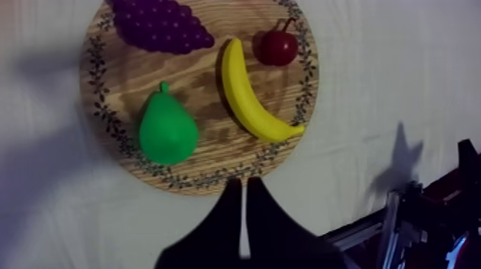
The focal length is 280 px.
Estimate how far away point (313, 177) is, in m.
0.456
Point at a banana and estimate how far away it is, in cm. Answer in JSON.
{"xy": [263, 124], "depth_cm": 37.4}
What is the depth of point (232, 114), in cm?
39.2
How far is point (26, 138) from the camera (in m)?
0.290
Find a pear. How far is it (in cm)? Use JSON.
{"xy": [169, 131], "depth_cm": 31.3}
